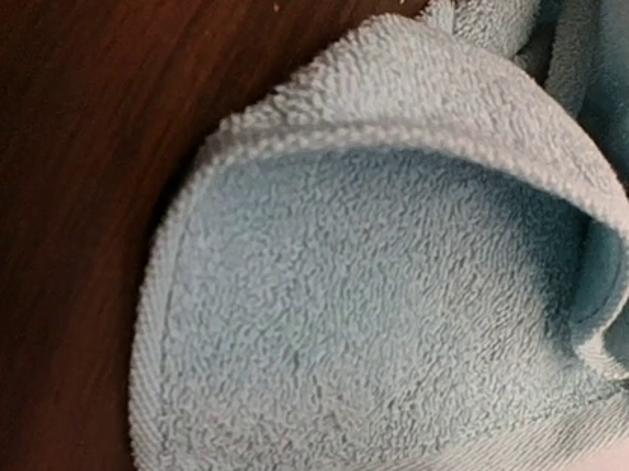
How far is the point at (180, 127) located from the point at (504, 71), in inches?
The straight-line distance between the point at (180, 127) and the point at (504, 71) is 2.9 inches.

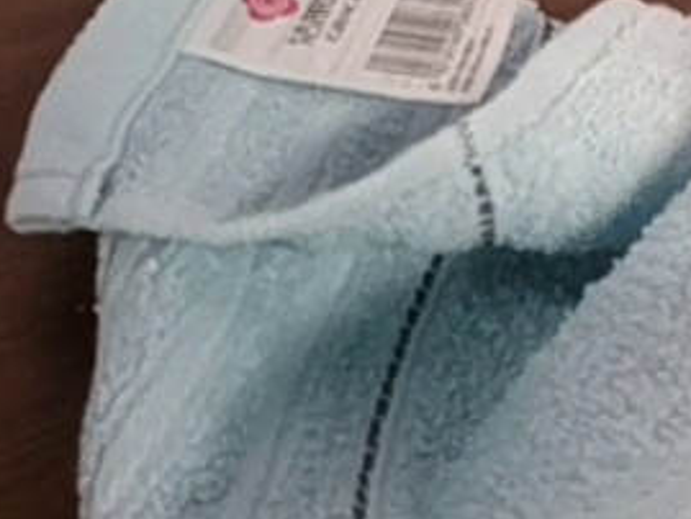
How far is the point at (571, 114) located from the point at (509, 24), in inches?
The straight-line distance between the point at (571, 114) and the point at (509, 24) is 0.7 inches.

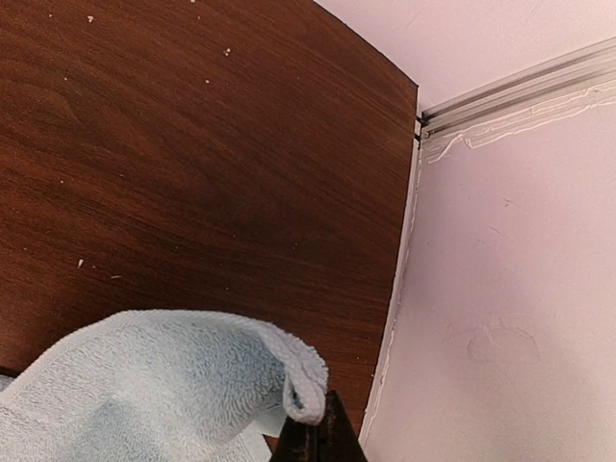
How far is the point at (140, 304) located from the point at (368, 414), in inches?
The straight-line distance between the point at (140, 304) and the point at (368, 414) is 10.7 inches.

